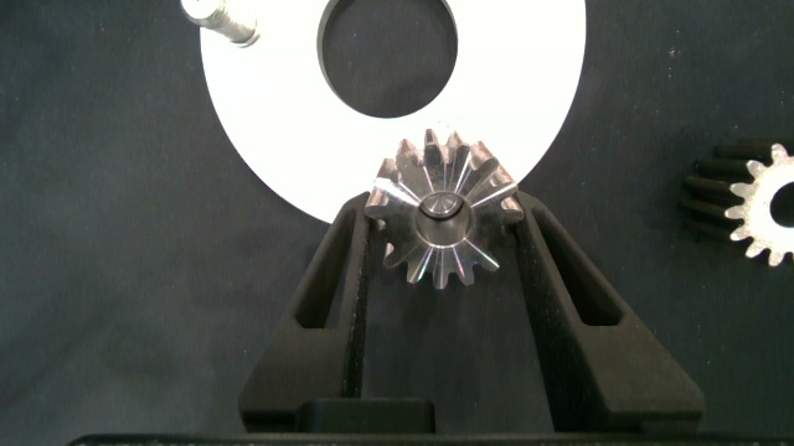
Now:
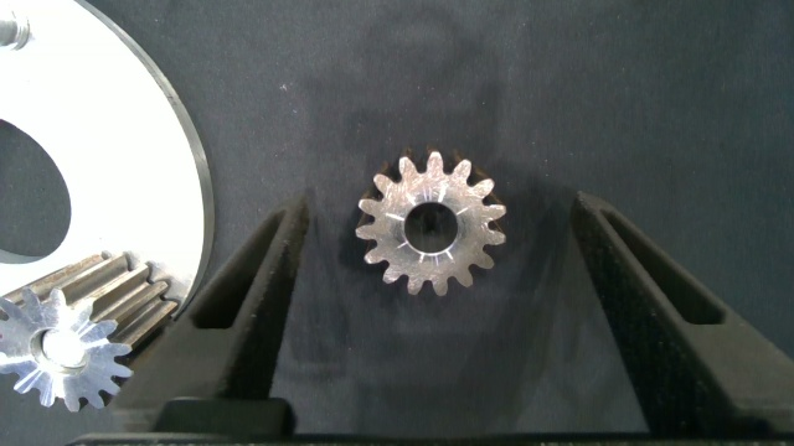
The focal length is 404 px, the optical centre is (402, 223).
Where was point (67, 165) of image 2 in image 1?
[468, 49]
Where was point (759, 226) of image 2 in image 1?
out of view
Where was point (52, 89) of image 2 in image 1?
out of view
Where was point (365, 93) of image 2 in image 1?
[736, 82]
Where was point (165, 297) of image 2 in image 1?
hidden
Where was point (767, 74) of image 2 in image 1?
out of view
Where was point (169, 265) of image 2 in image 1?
[503, 166]
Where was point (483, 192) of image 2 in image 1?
out of view
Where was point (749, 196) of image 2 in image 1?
out of view
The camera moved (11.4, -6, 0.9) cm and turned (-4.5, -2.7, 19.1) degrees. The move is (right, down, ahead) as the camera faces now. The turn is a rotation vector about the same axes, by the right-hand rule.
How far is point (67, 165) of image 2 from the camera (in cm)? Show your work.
In image 1: (468, 49)
Lens distortion: small
Without the rotation = (468, 49) rotated by (4.5, 2.7, -19.1) degrees = (421, -7)
Shift in x = 421 - 67 = 354 px
Pixels from centre = 421 - 402 = 19 px
Depth = (focal length × move right - pixels from centre × move ahead) / shift = (404 × 11.4 - 19 × 0.9) / 354 = (4605.6 - 17.1) / 354 = 4588.5 / 354 = 13.0 cm
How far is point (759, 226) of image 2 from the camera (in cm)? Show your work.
In image 1: out of view, so can't triangulate
Estimated depth ≈ 13.3 cm
